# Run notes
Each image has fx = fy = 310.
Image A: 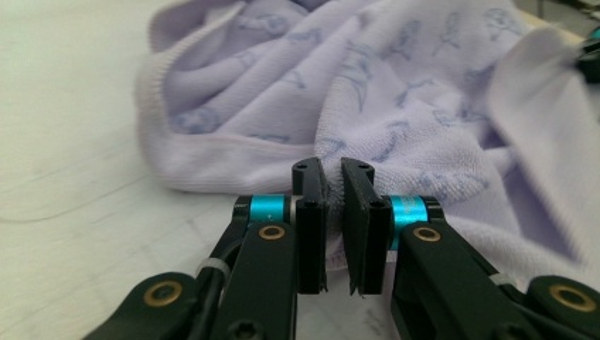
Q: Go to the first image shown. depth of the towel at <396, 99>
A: 0.167 m
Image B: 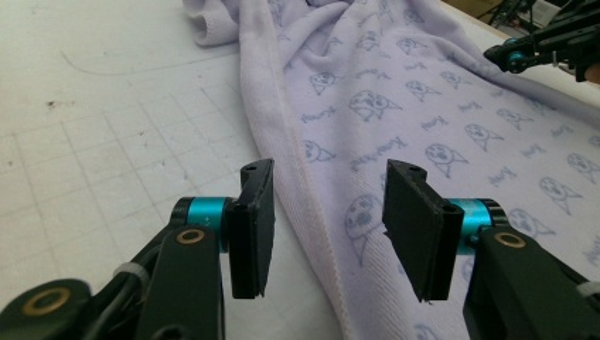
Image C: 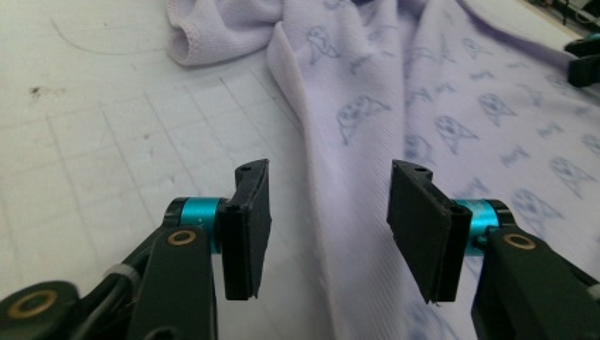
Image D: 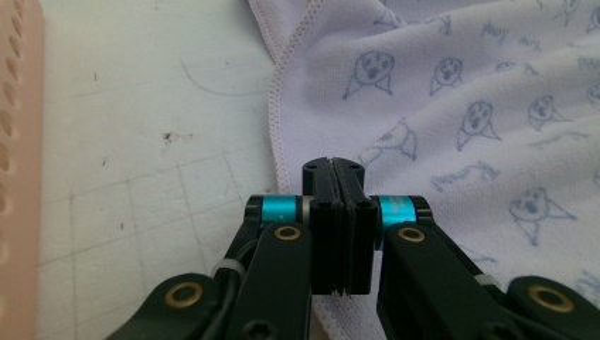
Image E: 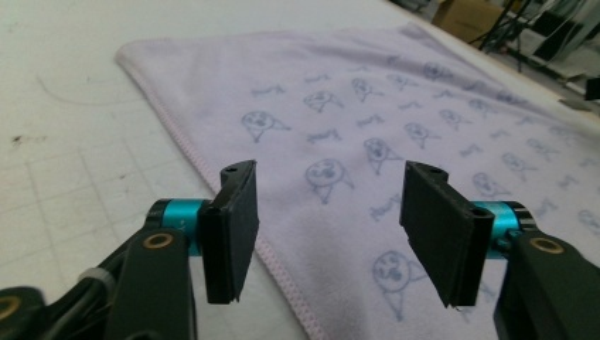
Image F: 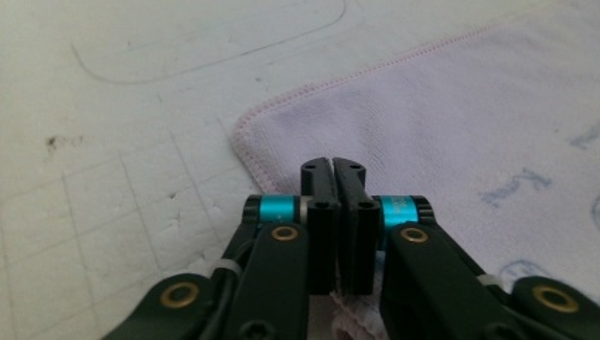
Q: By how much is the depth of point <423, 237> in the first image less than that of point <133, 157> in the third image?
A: 0.056 m
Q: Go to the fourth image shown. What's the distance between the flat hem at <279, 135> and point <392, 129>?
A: 0.053 m
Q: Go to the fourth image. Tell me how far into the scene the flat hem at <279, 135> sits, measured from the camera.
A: 0.128 m
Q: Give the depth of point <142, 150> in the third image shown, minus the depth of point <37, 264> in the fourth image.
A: 0.029 m
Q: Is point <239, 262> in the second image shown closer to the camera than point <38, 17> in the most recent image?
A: yes
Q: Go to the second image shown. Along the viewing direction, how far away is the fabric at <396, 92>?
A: 0.250 m
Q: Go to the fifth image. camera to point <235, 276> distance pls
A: 0.073 m
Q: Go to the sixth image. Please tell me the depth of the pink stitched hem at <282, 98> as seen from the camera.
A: 0.136 m
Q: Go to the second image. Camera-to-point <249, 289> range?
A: 0.075 m
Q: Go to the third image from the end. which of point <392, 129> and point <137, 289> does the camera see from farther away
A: point <392, 129>
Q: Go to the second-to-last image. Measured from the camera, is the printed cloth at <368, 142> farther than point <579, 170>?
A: no
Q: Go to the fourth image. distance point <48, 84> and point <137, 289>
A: 0.114 m
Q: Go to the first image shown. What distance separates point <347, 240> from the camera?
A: 0.091 m
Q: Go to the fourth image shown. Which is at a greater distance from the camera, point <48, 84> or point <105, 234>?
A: point <48, 84>
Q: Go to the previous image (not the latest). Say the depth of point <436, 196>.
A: 0.082 m
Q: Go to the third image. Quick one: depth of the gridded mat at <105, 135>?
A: 0.128 m
